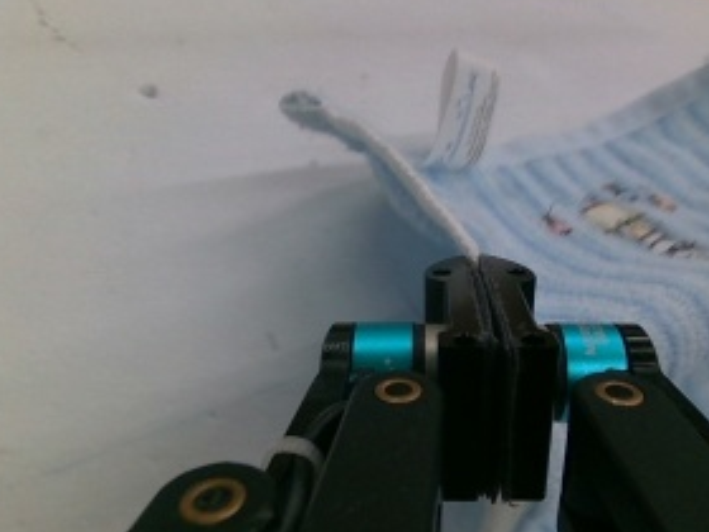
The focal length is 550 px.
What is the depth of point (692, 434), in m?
0.063
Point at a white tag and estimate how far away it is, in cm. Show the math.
Pixel: (451, 145)
Endpoints: (442, 109), (489, 118)
Apparent span = sqrt((489 - 442)**2 + (118 - 109)**2) = 48 px
Actual span ~ 1.8 cm
Distance = focal length * actual span / apparent span = 550 * 1.8 / 48 = 20.6 cm
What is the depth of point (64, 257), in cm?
13.7
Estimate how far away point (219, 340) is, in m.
0.138
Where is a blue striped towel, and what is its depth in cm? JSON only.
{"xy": [687, 224], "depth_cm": 21.1}
